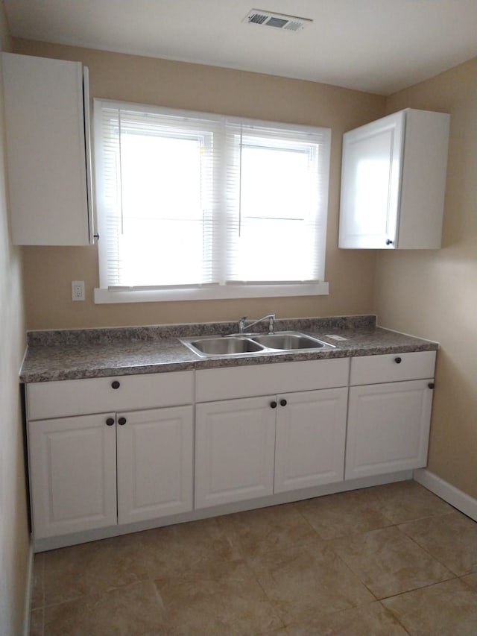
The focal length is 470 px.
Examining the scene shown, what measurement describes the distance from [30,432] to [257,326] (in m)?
1.47

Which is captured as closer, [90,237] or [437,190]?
[90,237]

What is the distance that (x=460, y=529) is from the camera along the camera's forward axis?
251 cm

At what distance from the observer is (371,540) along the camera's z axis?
2391 millimetres

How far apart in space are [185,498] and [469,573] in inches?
54.2

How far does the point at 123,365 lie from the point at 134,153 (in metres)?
1.20

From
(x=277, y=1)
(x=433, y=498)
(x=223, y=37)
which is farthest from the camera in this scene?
(x=433, y=498)

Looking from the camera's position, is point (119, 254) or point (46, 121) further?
point (119, 254)

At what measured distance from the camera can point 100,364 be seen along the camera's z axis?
2230 millimetres

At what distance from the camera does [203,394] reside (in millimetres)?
2355

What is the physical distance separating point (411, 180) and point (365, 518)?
74.2 inches

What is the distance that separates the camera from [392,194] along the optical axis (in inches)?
105

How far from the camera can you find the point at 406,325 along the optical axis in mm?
3072

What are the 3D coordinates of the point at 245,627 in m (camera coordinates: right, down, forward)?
(0.03, 1.21, 1.85)

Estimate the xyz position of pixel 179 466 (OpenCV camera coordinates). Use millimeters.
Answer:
(-297, 742, 2365)

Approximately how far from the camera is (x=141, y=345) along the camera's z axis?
2.65 meters

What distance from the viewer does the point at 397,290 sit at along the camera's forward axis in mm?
3145

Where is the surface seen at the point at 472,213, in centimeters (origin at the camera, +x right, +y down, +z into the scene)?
(127, -56, 255)

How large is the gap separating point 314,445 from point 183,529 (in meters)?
0.82

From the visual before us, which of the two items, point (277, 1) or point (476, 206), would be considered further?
point (476, 206)

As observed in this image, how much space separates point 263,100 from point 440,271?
1.48 m

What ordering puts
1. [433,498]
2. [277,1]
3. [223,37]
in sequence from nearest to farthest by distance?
[277,1], [223,37], [433,498]

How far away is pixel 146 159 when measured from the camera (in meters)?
2.65
